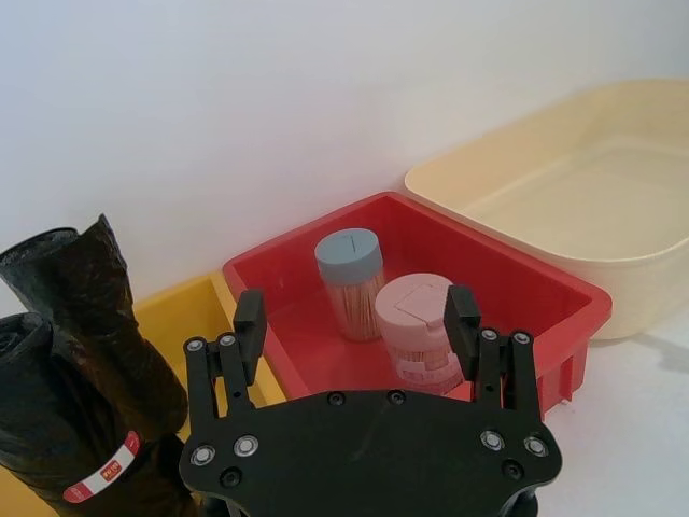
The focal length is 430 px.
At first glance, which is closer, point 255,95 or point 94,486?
point 94,486

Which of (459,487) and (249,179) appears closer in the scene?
(459,487)

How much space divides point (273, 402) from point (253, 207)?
0.677ft

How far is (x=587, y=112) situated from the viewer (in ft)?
1.713

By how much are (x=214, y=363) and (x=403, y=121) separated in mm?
346

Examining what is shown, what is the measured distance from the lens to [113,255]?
0.872 ft

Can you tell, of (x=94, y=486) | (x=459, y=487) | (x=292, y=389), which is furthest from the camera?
(x=292, y=389)

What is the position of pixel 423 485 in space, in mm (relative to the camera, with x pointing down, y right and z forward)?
(47, 17, 90)

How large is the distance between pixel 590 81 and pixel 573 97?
0.117 feet

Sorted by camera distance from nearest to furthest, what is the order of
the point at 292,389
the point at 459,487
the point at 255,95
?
1. the point at 459,487
2. the point at 292,389
3. the point at 255,95

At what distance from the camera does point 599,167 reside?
505 mm

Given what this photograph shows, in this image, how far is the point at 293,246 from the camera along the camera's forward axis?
0.397 meters

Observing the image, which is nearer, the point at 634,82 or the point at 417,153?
the point at 417,153

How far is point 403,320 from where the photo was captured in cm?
24.2

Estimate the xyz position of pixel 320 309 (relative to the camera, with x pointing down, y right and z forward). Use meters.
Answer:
(0.044, -0.024, 0.405)

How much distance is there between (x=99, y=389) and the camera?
0.182 meters

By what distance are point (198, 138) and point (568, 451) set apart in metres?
0.343

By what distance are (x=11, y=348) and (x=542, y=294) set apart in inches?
10.97

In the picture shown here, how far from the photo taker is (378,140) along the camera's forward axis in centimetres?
41.9

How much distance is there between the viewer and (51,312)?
244 millimetres

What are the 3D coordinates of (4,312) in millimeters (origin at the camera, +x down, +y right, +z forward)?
(39, -269, 332)

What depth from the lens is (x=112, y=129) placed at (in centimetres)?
31.8

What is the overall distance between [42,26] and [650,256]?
0.410 metres
